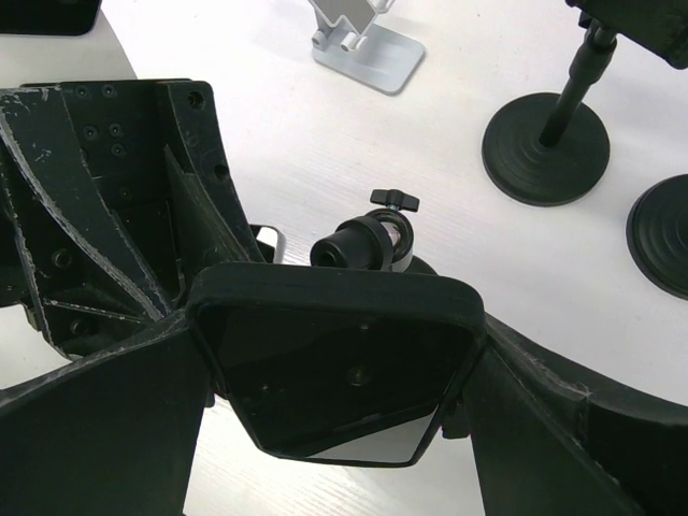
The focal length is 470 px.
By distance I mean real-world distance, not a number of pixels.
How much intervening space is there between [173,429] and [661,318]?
412 mm

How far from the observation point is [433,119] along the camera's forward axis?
463 mm

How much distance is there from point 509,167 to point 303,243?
8.03 inches

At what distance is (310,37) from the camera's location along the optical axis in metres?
0.512

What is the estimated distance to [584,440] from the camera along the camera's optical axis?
0.224 feet

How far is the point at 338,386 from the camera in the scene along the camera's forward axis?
0.420ft

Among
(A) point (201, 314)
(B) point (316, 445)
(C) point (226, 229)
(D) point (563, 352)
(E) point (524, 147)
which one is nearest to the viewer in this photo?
(A) point (201, 314)

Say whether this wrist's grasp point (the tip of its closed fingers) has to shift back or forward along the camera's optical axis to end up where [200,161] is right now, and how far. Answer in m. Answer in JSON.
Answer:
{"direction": "forward", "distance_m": 0.045}

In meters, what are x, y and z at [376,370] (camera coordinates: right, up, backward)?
(0.009, -0.030, -0.122)

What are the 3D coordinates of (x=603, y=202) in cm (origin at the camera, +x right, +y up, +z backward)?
(23.4, 5.0, -41.7)

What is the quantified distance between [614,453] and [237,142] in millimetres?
478

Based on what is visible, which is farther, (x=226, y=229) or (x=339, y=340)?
(x=226, y=229)

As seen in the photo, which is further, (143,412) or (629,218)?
(629,218)

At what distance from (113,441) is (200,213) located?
4.76 inches

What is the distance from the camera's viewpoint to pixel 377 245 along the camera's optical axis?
0.194m

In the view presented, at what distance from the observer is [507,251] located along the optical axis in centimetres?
41.9

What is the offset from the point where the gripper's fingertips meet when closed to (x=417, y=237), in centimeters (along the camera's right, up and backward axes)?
(7.2, 3.7, -28.5)

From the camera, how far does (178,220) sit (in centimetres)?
20.1

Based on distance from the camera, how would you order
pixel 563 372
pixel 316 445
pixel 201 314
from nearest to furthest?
pixel 563 372
pixel 201 314
pixel 316 445

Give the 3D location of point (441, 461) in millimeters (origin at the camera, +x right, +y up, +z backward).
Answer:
(80, -168, -383)

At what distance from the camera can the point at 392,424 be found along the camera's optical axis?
0.142 metres

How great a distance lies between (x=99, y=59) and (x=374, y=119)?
324 mm

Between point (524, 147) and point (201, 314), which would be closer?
point (201, 314)

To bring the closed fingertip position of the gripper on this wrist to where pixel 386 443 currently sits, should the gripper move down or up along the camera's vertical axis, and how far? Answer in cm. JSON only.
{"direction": "down", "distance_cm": 4.3}

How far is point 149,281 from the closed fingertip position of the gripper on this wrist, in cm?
6.5

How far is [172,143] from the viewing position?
0.194 m

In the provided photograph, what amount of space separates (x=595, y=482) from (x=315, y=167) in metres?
0.427
